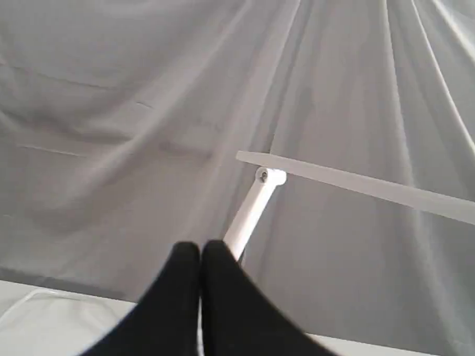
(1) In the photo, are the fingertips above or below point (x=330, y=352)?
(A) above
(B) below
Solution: (A) above
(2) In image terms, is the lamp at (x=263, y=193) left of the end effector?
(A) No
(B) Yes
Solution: (A) No
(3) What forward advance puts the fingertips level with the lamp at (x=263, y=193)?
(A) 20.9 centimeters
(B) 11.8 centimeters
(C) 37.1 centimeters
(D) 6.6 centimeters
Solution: (C) 37.1 centimeters
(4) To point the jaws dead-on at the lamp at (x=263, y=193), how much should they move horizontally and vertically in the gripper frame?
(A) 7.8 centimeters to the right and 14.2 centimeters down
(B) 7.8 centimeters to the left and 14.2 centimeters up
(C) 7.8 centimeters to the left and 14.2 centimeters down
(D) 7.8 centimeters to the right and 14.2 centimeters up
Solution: (A) 7.8 centimeters to the right and 14.2 centimeters down
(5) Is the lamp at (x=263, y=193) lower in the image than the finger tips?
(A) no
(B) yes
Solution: (A) no
